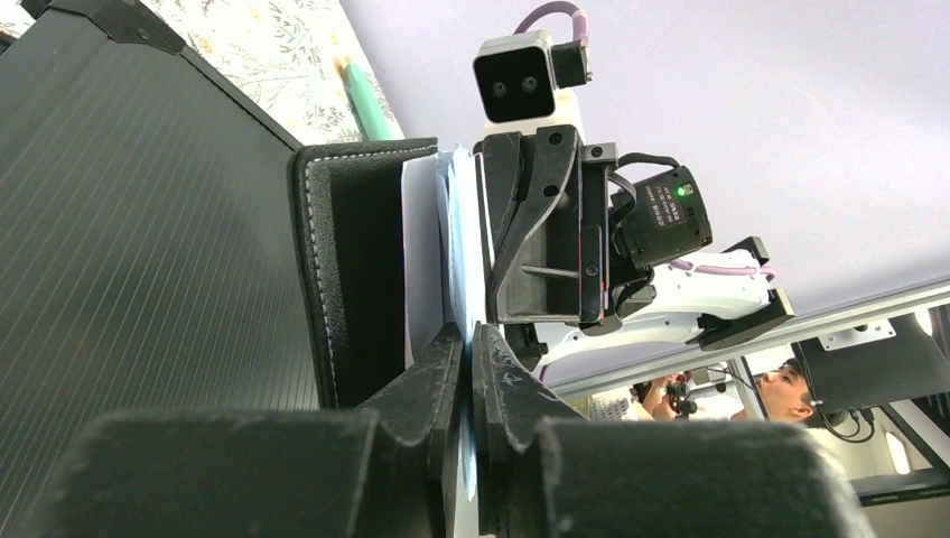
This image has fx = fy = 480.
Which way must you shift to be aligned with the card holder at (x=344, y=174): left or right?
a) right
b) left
b)
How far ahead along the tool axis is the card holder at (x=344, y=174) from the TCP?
2.1 centimetres
